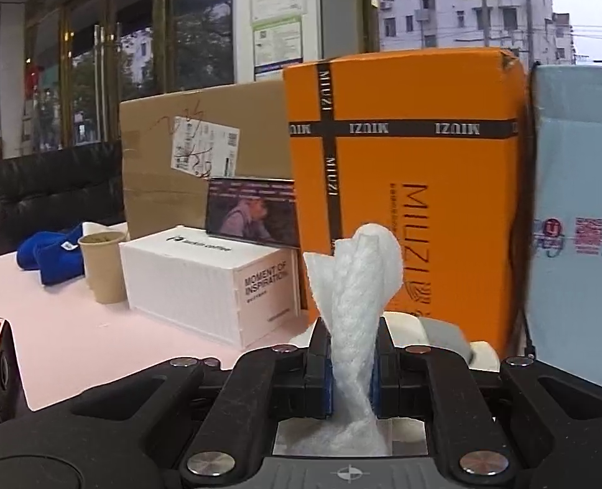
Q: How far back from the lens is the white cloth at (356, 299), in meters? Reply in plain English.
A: The estimated depth of the white cloth at (356, 299) from the camera is 0.115 m.
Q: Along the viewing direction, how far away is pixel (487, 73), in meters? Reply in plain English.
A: The depth of pixel (487, 73) is 0.317 m.
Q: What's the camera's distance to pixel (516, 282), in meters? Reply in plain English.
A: The distance from the camera to pixel (516, 282) is 0.385 m.
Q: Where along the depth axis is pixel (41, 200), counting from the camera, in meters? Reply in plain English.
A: Pixel (41, 200) sits 1.979 m from the camera.
